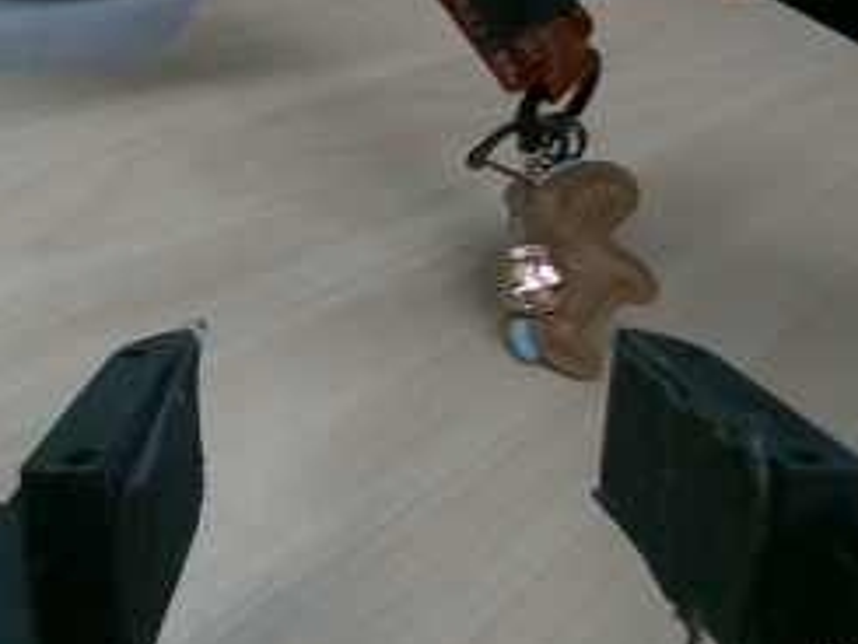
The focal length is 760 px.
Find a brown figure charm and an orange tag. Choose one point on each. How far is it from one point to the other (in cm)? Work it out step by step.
Brown figure charm: at (576, 274), depth ≈ 19.3 cm
Orange tag: at (541, 57), depth ≈ 17.2 cm
Gap across the image ≈ 5.0 cm
Depth gap = 19.3 − 17.2 = 2.1 cm
Straight-line distance = √(gap across the image² + depth gap²) = √(5.0² + 2.1²) = 5.4 cm
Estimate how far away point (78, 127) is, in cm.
22.6
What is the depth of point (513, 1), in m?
0.163
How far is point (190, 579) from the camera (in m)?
0.141
